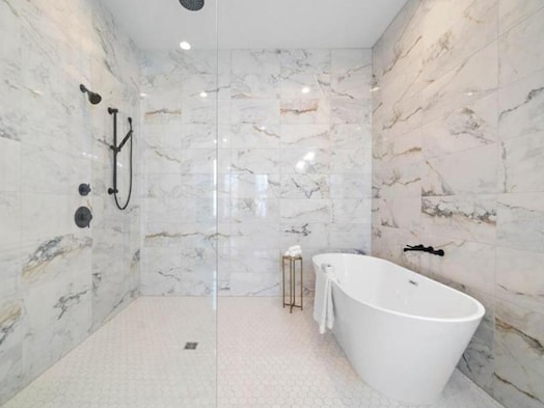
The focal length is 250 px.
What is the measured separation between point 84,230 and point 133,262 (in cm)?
53

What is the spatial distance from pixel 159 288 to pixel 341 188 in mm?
2173

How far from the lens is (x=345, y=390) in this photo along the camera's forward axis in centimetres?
148

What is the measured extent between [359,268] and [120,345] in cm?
210

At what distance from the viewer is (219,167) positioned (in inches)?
108

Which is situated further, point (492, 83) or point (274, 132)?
point (274, 132)

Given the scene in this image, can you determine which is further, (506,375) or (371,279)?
(371,279)

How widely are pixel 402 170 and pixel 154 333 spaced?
250 cm

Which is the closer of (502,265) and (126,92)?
(502,265)

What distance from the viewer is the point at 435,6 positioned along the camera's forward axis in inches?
77.1

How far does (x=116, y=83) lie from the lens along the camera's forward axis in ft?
6.29

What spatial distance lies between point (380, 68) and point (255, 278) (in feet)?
8.76

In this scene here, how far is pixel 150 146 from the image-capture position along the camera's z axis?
7.00 feet

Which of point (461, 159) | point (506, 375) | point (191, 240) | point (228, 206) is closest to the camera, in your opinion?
point (506, 375)

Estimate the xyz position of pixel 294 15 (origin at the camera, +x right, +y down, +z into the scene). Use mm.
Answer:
(193, -1752, 2314)

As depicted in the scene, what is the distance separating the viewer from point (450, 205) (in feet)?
6.01

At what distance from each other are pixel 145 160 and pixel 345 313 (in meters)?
2.00

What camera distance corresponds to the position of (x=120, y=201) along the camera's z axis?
197 centimetres

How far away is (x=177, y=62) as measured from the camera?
2186mm

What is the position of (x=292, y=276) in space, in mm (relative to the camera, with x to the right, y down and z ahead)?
(207, 801, 2750)

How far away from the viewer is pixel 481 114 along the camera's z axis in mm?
1591

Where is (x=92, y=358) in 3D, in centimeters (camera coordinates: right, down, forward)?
(-117, 101, 152)

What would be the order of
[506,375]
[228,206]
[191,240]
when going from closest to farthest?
1. [506,375]
2. [191,240]
3. [228,206]
